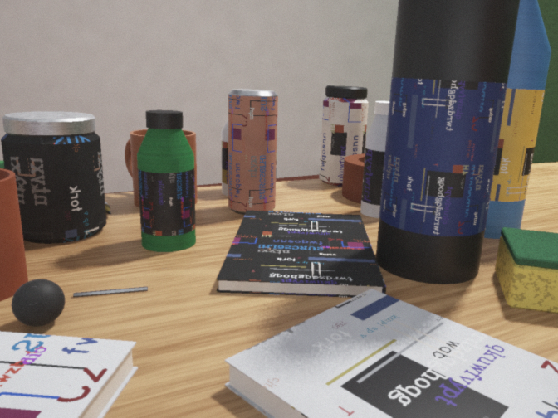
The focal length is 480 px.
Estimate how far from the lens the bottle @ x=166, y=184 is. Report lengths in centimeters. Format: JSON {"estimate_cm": 40.8}
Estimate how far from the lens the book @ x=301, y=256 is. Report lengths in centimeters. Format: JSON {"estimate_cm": 39.3}
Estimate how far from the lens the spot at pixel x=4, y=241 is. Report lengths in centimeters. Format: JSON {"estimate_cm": 33.0}
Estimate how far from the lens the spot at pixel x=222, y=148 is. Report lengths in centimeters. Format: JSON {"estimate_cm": 60.7}
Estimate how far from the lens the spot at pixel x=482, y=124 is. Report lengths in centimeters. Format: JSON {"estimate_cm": 33.9}
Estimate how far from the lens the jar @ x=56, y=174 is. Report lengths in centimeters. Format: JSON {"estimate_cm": 41.9}
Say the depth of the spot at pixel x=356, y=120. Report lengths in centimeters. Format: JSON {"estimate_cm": 65.6}
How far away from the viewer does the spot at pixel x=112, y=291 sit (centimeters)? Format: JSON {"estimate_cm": 34.5}
